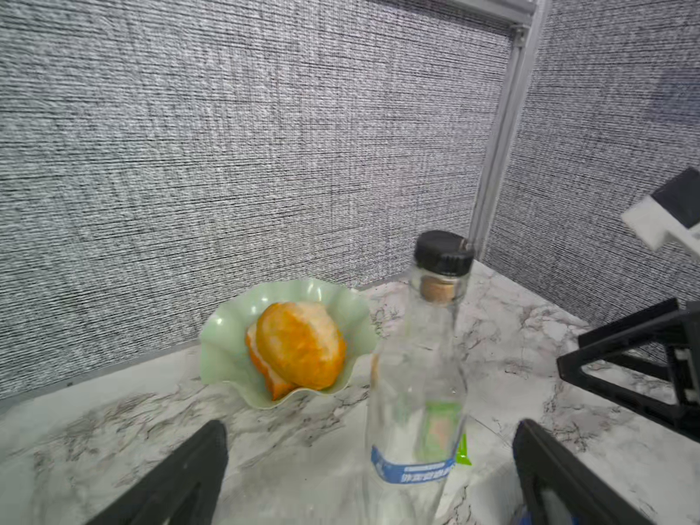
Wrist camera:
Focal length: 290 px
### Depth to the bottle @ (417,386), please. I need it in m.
It's 0.154 metres away.

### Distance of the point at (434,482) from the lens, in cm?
Roughly 17.7 centimetres from the viewpoint.

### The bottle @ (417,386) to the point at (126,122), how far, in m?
Looks like 0.400 metres.

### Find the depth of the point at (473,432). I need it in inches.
Around 13.0 inches.

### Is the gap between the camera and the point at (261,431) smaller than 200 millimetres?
no

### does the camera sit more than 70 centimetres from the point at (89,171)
no

